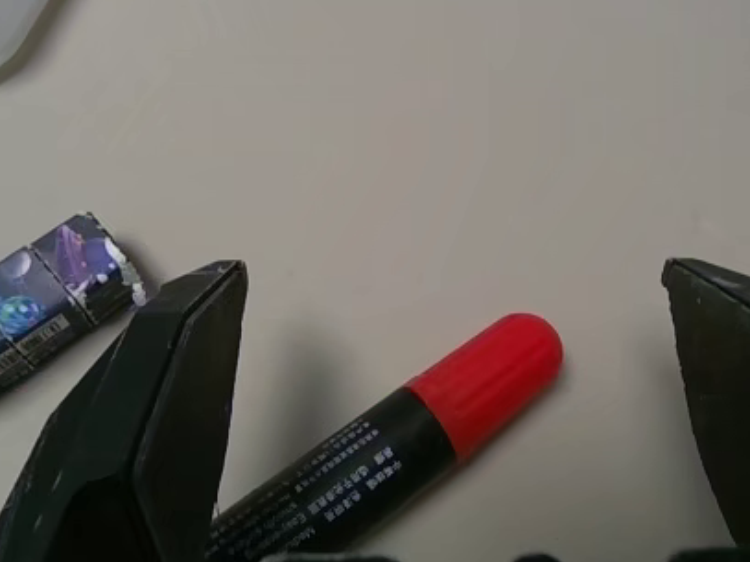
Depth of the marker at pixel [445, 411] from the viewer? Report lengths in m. 0.134 m
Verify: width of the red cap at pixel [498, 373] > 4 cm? no
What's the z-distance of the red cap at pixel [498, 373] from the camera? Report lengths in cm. 14.0 cm
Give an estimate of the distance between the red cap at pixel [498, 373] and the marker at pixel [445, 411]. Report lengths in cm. 1.4 cm
